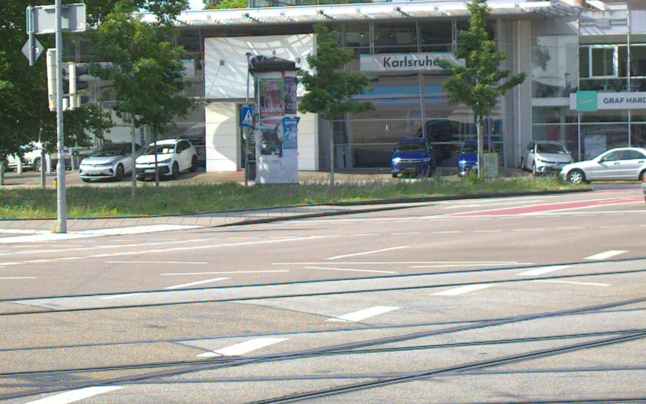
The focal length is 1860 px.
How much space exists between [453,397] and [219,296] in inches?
316

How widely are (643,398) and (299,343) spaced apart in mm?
3727

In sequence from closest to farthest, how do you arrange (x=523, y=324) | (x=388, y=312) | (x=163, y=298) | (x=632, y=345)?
(x=632, y=345)
(x=523, y=324)
(x=388, y=312)
(x=163, y=298)

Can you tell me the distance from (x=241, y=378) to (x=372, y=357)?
4.50ft

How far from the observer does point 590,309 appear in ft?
56.4

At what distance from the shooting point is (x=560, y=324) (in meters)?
15.5

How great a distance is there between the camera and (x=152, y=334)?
1513 centimetres

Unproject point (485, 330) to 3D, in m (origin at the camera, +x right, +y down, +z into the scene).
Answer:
(1.32, 1.03, 15.20)

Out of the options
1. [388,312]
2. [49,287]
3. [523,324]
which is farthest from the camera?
[49,287]

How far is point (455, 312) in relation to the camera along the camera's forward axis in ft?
55.5

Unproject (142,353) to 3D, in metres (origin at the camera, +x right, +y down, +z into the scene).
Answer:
(-1.33, 1.11, 13.71)

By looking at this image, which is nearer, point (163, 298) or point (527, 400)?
point (527, 400)

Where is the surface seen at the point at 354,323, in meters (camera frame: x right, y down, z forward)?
(0.27, 1.03, 15.91)

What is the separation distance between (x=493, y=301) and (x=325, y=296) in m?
1.91

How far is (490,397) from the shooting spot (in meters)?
11.1

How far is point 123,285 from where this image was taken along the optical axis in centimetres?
2053

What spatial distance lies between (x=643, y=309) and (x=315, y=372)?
17.0 feet

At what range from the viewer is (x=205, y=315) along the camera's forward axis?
55.2ft

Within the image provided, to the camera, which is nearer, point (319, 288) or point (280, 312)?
point (280, 312)

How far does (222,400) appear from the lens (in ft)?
37.0

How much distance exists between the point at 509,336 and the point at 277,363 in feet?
8.11

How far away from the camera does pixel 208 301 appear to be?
60.4 ft
